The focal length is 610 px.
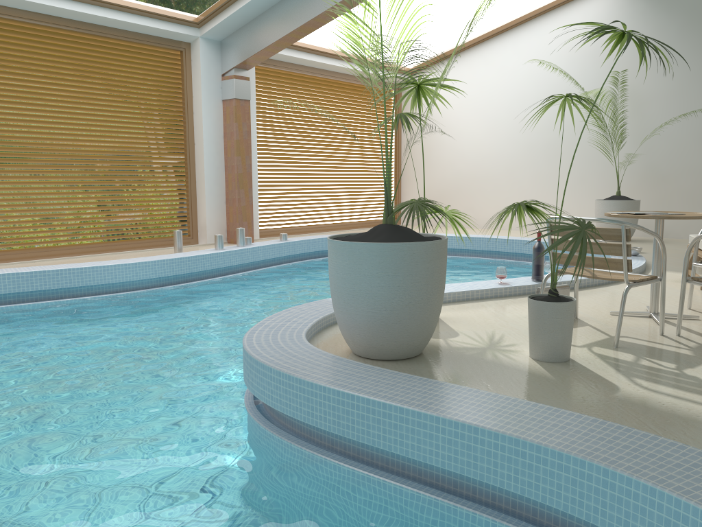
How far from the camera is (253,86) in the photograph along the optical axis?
383 inches

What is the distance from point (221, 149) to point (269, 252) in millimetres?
1951

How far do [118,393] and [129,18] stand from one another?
6.25 meters

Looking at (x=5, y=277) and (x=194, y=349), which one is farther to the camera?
(x=5, y=277)

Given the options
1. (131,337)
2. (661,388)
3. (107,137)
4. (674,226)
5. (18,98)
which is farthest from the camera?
(674,226)

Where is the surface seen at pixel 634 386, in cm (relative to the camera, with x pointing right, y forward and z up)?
(131, 281, -57)

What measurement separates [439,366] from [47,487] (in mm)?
1848

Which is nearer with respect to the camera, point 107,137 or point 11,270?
point 11,270

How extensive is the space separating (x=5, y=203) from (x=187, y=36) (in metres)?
9.19

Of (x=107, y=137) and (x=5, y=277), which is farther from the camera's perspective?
(x=107, y=137)

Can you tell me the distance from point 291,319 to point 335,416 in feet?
4.42

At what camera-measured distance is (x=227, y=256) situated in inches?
308

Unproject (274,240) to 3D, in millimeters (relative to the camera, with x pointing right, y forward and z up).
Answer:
(-1151, 9155, 346)

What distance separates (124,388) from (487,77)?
10.1 metres

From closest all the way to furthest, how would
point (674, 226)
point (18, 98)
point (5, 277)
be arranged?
1. point (5, 277)
2. point (18, 98)
3. point (674, 226)

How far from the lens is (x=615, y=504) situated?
1.85 m

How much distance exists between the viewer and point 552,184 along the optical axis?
36.6 ft

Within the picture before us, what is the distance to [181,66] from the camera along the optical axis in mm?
9039

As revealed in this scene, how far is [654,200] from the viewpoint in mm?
10066

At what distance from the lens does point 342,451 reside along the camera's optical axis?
273 centimetres

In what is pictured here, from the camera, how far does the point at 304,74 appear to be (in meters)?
11.2

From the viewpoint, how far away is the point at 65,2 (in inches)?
292

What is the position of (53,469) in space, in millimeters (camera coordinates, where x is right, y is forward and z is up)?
(-1266, 2589, -875)
